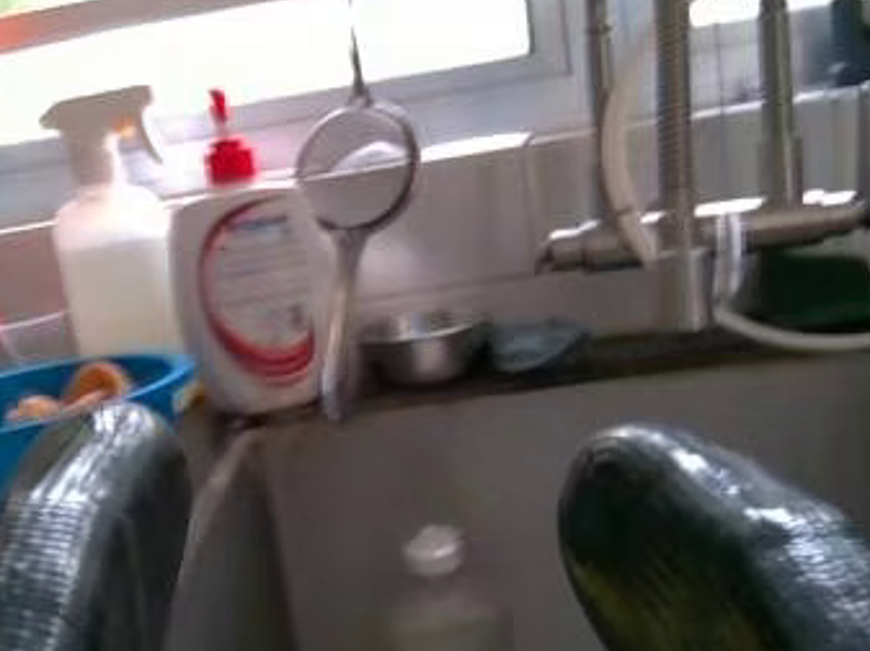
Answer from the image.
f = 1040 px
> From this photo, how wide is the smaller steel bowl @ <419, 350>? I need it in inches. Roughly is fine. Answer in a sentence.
To fit around the smaller steel bowl @ <419, 350>, the fingers should spread 3 inches.
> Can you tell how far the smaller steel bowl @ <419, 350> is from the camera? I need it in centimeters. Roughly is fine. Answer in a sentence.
In this image, the depth of the smaller steel bowl @ <419, 350> is roughly 61 centimeters.
